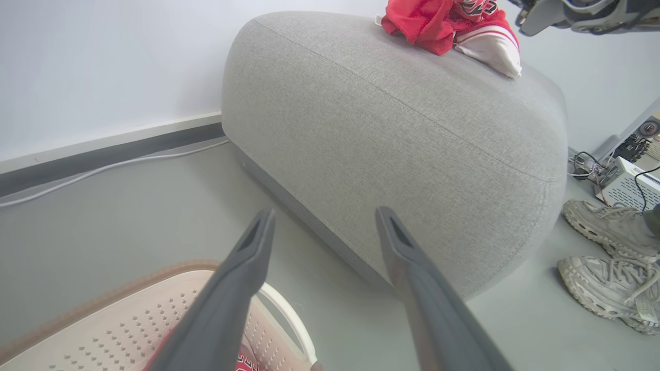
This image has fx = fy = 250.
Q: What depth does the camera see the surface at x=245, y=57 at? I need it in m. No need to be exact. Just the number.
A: 0.39
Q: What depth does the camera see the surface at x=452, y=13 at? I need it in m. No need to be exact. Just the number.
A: 0.35
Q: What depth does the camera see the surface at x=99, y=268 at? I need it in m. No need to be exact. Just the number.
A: 0.36
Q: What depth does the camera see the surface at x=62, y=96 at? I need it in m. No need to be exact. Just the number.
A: 0.40
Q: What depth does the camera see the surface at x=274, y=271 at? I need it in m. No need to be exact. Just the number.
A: 0.45
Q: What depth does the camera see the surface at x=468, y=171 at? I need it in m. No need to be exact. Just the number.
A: 0.26
